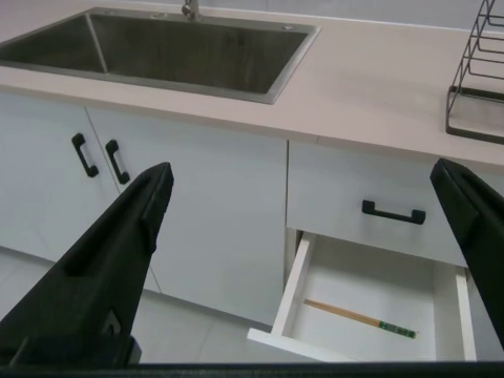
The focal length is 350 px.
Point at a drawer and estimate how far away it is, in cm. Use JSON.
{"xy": [403, 289], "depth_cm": 78.9}
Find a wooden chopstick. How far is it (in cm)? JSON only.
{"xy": [369, 320], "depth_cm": 73.6}
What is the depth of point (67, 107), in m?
0.637
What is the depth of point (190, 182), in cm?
67.9
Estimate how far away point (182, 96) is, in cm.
60.0
